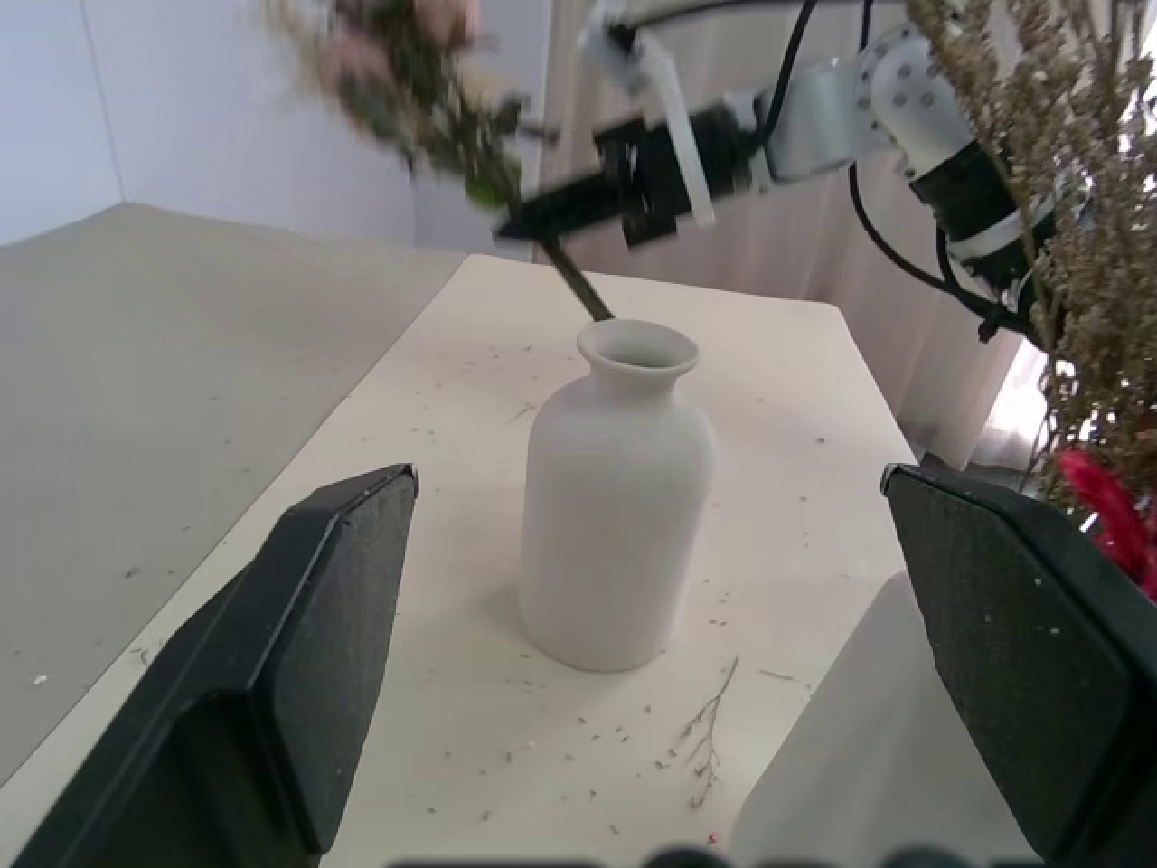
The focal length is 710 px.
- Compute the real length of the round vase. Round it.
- 0.15 metres.
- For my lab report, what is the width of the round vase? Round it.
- 0.07 metres.
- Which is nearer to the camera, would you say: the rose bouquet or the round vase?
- The round vase.
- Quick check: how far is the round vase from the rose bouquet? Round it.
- 0.22 metres.
